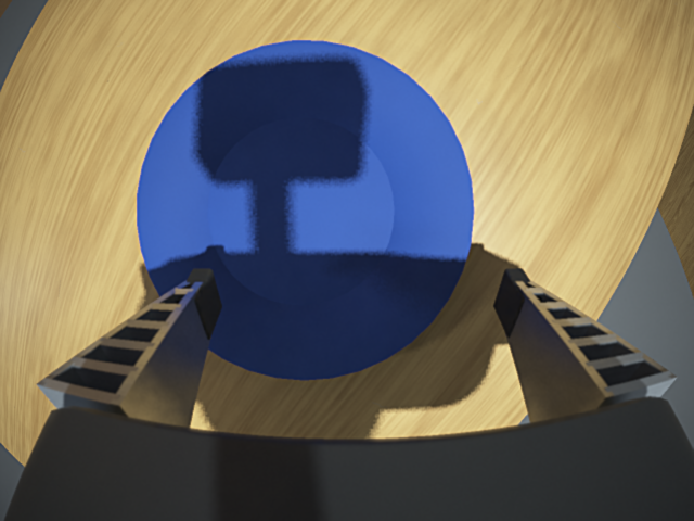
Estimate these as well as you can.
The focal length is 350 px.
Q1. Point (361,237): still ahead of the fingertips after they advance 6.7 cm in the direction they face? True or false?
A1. False

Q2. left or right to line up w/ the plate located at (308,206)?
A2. Left

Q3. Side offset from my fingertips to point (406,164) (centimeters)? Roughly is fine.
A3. 2 cm right

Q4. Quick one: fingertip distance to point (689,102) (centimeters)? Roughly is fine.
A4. 25 cm

